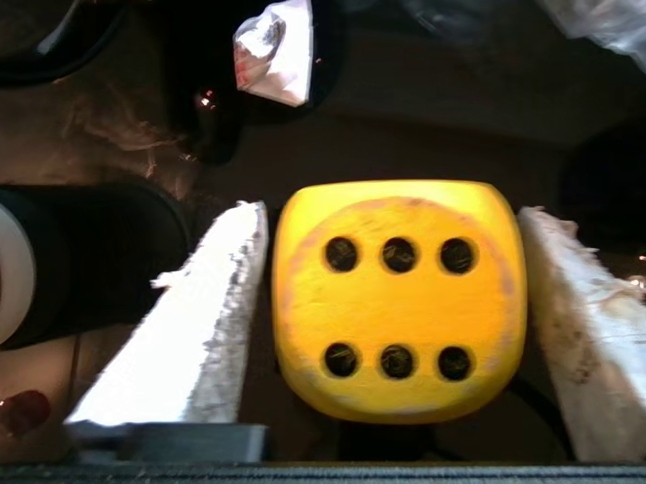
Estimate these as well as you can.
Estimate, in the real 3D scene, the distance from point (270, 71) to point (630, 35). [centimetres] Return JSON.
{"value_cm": 11.6}
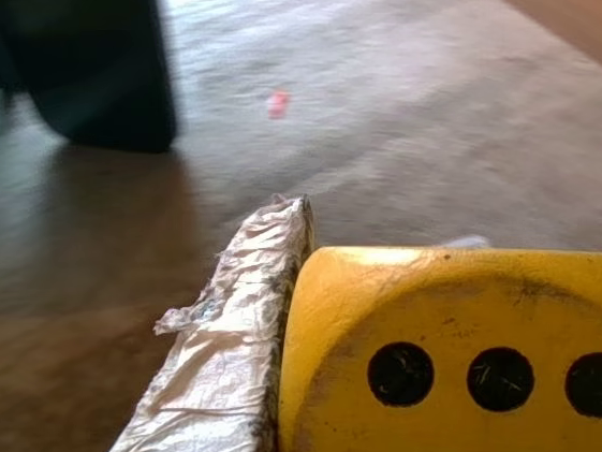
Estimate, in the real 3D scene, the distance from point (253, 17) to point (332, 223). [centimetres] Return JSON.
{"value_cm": 60.5}
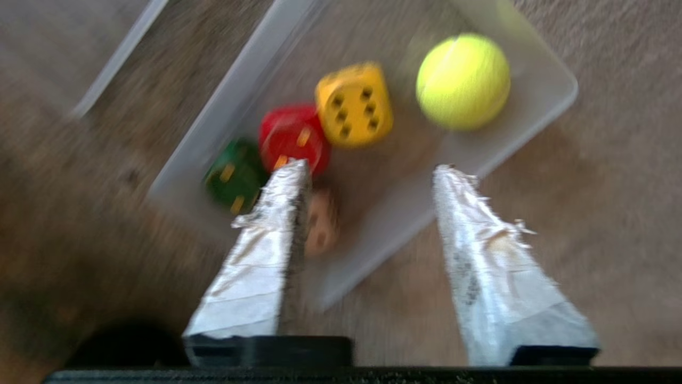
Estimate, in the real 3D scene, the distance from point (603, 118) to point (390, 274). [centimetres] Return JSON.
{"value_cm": 25.4}
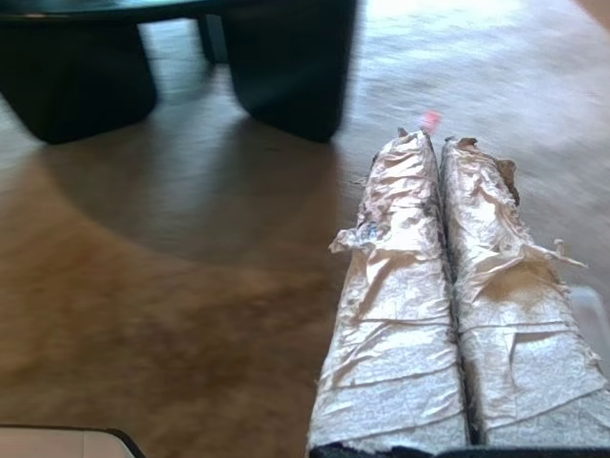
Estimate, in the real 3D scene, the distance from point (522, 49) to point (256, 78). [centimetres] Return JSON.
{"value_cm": 61.9}
